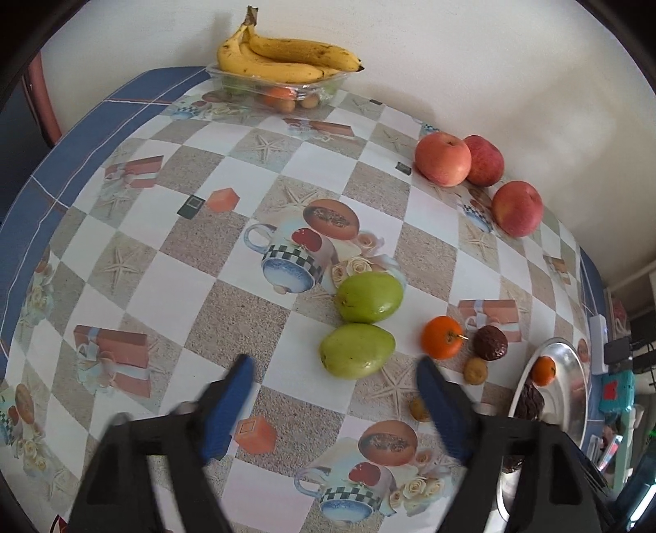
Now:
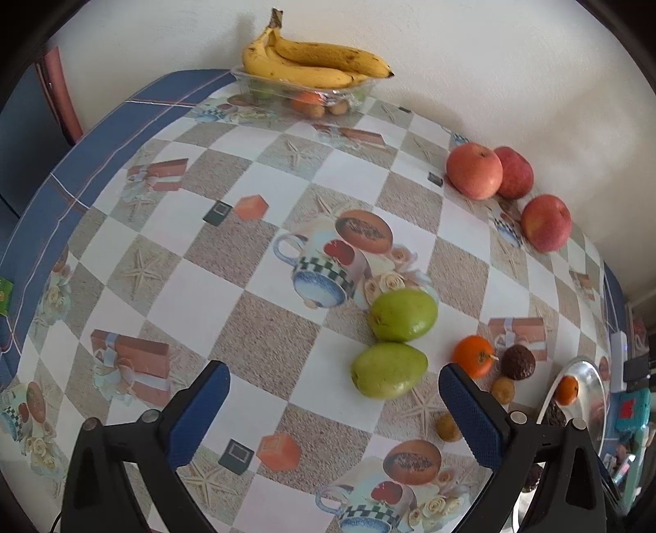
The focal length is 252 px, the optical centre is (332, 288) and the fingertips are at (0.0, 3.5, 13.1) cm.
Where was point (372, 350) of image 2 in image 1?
[339, 331]
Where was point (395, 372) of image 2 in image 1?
[362, 350]
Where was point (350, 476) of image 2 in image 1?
[326, 458]
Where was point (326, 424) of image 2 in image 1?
[299, 406]
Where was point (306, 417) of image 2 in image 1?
[279, 399]
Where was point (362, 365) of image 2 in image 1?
[330, 346]
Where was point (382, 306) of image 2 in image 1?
[348, 289]
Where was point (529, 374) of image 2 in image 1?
[502, 355]
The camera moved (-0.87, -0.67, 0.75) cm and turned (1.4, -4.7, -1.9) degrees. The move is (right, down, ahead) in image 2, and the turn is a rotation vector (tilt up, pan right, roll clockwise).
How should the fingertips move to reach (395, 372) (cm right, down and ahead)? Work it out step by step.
In image 1: (362, 350)
Lens distortion: too large to triangulate
Depth ~ 14.2 cm
Right of the camera ~ 3.8 cm
Down from the camera ~ 5.0 cm
From the fingertips = (right, down, depth) - fingertips = (3.8, 5.0, 14.2) - (0.0, 3.5, 13.1) = (3.8, 1.5, 1.1) cm
Is that point where the fingertips would close? maybe
